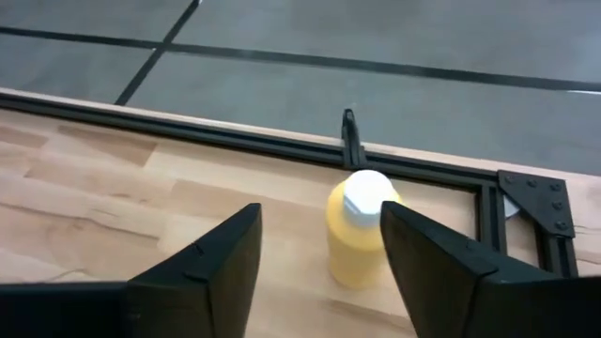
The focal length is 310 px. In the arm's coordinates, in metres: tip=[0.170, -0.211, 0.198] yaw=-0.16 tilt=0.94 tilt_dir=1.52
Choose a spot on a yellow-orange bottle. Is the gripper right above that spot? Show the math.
Yellow-orange bottle: at (362, 230)
Where the gripper would land: (345, 310)
Gap right in the image ≈ 0.015 m
Gap up in the image ≈ 0.024 m
Image right, in the arm's axes = (cos(yaw), sin(yaw)) = (cos(-0.16), sin(-0.16)) = (0.987, -0.159)
Image up, in the arm's axes = (-sin(yaw), cos(yaw)) = (0.159, 0.987)
Move = gap right * image right + gap up * image up = 0.015 * (0.987, -0.159) + 0.024 * (0.159, 0.987) = (0.019, 0.021) m
Goal = tip + move = (0.170, -0.211) + (0.019, 0.021) = (0.189, -0.190) m
Length of the move = sqrt(0.019^2 + 0.021^2) = 0.028 m
Lined up (within 0.02 m)? 0.028 >= 0.02, so no
